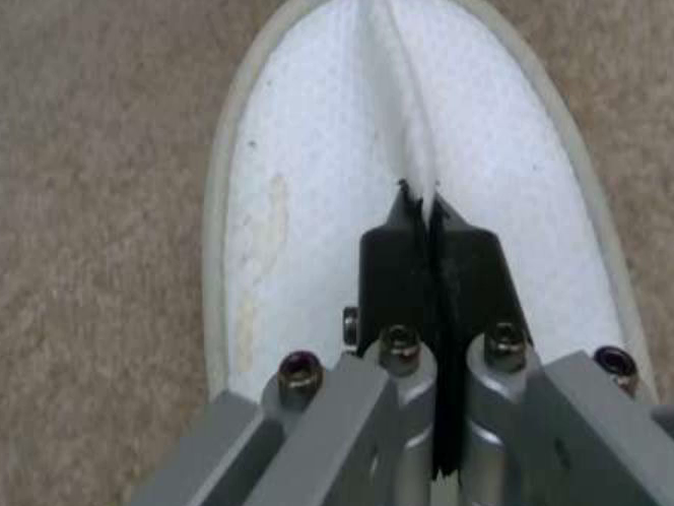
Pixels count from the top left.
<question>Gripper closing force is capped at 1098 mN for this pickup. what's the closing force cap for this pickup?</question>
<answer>The closing force cap is 1098 mN.</answer>
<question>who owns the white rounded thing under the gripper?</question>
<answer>Can't tell who owns it from a photo.</answer>
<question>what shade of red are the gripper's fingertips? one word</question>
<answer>Black</answer>
<question>What's the distance to the white slipper at pixel 344,157 from the camera position? I need it in millimeters.</question>
<answer>150 mm</answer>
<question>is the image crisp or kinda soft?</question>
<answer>It's kinda soft, with fine detail looking a bit blurry.</answer>
<question>Camera-to-pixel 641,196 range? I need it in millimeters.</question>
<answer>166 mm</answer>
<question>Depth to pixel 514,119, please. I need it in millimeters.</question>
<answer>148 mm</answer>
<question>Can you see whether pixel 500,463 or pixel 611,252 is farther from the camera?</question>
<answer>Pixel 611,252</answer>
